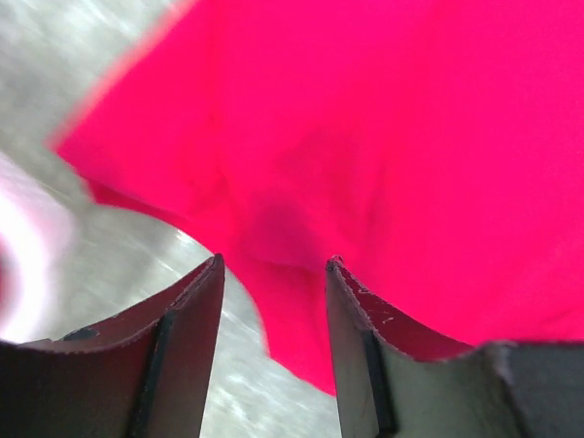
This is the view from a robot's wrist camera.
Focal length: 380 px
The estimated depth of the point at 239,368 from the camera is 0.251 metres.
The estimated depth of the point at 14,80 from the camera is 0.222 metres.
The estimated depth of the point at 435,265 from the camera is 0.241 metres.
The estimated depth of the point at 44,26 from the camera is 0.218 metres.
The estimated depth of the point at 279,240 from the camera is 0.234 metres.
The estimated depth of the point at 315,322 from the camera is 0.243 metres.
